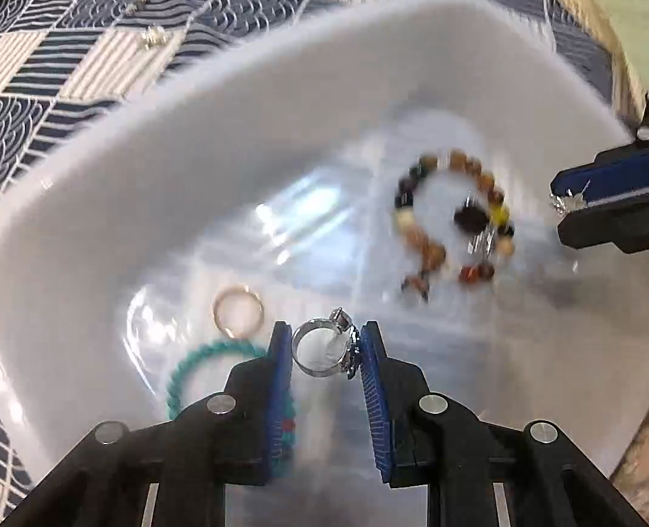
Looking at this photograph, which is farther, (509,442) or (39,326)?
(39,326)

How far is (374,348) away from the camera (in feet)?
0.35

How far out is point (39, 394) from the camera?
3.34 inches

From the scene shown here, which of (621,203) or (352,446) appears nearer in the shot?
(621,203)

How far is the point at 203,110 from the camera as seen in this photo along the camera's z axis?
0.12 metres

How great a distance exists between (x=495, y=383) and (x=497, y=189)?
10.5cm

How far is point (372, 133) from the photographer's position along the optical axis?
0.20 m

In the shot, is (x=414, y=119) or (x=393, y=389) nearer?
(x=393, y=389)

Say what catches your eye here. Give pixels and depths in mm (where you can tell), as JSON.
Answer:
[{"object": "turquoise bead bracelet", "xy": [205, 364]}, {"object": "white tray", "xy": [36, 275], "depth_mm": 103}, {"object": "gold ring", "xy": [239, 311]}, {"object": "silver ring", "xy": [320, 350]}, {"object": "multicoloured bead bracelet", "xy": [461, 219]}]

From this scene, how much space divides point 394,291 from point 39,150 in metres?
0.22

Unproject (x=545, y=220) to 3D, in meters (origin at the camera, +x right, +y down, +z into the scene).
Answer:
(0.134, -0.024, 0.197)

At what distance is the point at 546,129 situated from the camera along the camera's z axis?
173 millimetres

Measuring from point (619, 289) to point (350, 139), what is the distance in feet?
0.63

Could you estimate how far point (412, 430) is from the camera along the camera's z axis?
0.07m

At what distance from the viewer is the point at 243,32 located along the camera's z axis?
214 mm

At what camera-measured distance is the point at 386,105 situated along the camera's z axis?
7.52 inches

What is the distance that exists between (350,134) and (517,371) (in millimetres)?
153

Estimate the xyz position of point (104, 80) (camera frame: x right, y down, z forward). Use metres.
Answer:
(-0.144, -0.117, 0.190)
